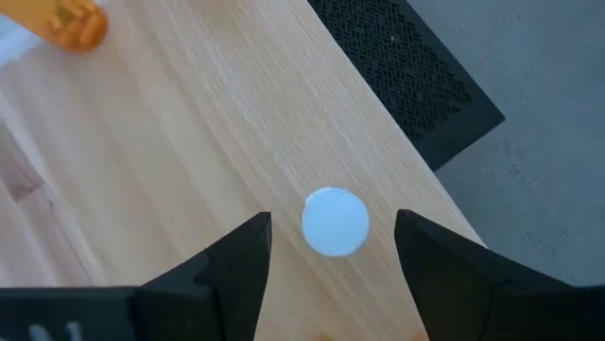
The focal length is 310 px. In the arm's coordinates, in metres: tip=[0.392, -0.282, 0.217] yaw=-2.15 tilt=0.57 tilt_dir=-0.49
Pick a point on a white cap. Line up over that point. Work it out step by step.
White cap: at (335, 223)
Going straight down, the gripper lands at: (335, 224)
Offset right in the picture: about 0.001 m
Offset up in the picture: about 0.001 m
Picture right, in the arm's axes = (cos(yaw), sin(yaw)) = (cos(-2.15), sin(-2.15)) = (-0.547, -0.837)
Picture up, in the arm's axes = (-sin(yaw), cos(yaw)) = (0.837, -0.547)
Move = offset right * picture right + offset up * picture up = 0.001 * (-0.547, -0.837) + 0.001 * (0.837, -0.547) = (0.000, -0.001) m
New position = tip + move = (0.392, -0.282) + (0.000, -0.001) = (0.392, -0.283) m
Length of the move = sqrt(0.000^2 + (-0.001)^2) = 0.001 m
Lined up before moving (within 0.02 m)? 0.001 < 0.02, so yes
